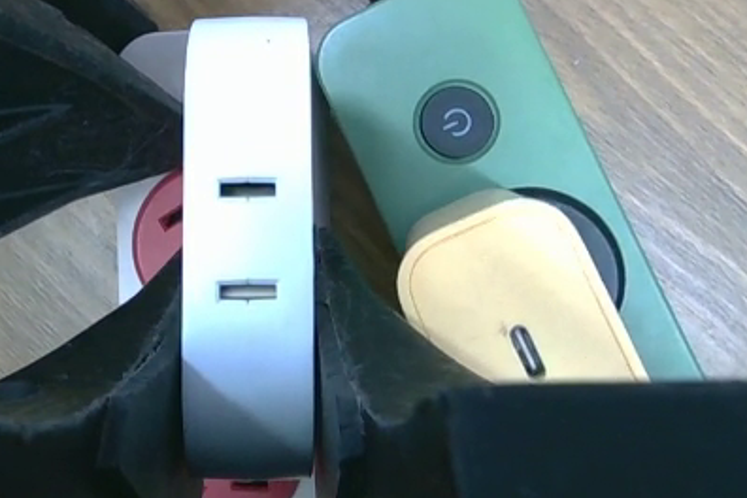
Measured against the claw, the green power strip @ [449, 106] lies right.
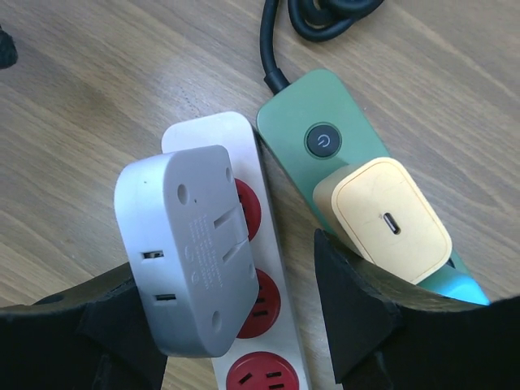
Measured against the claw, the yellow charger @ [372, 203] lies right.
